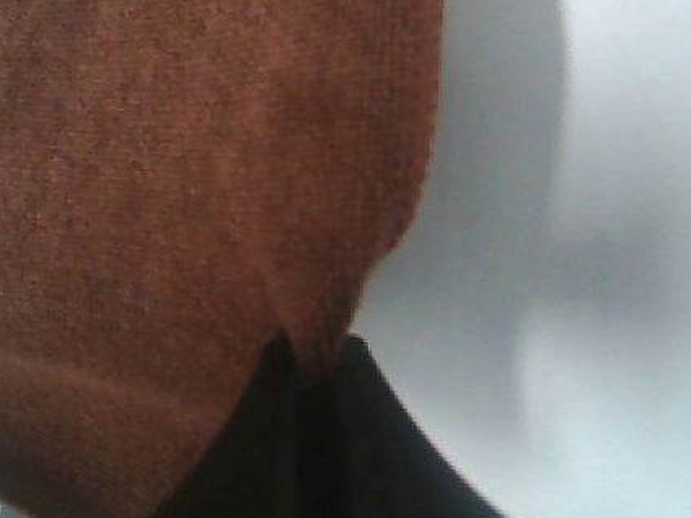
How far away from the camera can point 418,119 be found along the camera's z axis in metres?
0.136

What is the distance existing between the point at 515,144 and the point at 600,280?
0.027m

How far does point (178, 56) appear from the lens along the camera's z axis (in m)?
0.149

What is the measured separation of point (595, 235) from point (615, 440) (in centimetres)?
3.9

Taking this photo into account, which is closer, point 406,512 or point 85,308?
point 406,512

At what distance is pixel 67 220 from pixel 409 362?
75mm

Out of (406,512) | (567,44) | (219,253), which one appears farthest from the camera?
(219,253)

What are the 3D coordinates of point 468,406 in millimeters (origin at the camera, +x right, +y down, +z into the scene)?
(23, 28, 162)

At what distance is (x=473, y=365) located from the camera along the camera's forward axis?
0.516 ft

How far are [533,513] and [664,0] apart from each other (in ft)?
0.323

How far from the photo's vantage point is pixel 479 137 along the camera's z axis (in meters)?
0.139

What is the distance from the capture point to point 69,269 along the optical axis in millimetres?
166

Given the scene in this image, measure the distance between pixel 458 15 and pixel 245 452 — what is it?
0.263 feet

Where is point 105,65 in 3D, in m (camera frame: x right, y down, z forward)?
(-0.047, -0.038, 0.157)

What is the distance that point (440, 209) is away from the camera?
0.147 meters

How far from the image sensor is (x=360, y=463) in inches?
3.38

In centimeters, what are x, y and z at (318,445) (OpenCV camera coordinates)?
(-0.4, 2.4, 10.7)

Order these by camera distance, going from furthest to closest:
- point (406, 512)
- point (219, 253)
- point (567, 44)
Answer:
point (219, 253), point (567, 44), point (406, 512)

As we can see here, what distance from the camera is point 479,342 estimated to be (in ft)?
0.508

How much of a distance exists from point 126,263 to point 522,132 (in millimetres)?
80

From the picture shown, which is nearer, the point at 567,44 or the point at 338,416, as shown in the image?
the point at 338,416

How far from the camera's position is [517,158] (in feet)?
0.450

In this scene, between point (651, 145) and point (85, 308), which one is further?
point (85, 308)
